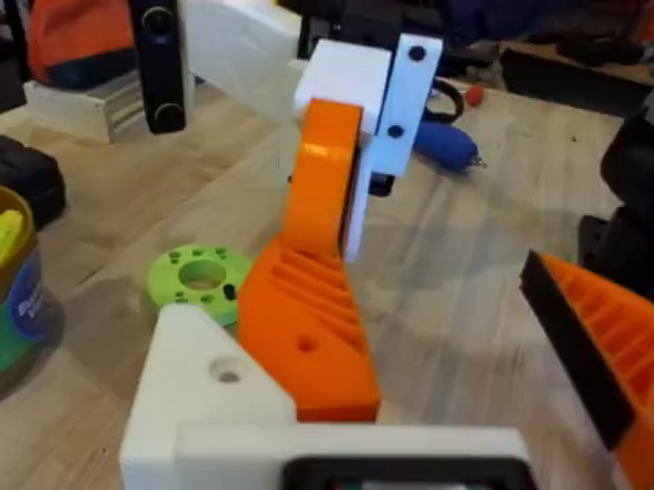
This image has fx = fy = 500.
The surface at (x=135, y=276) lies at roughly 40.7 cm from the camera.
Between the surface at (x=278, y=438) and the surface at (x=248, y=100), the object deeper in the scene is the surface at (x=248, y=100).
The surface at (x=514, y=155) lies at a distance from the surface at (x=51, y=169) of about 57.2 cm.
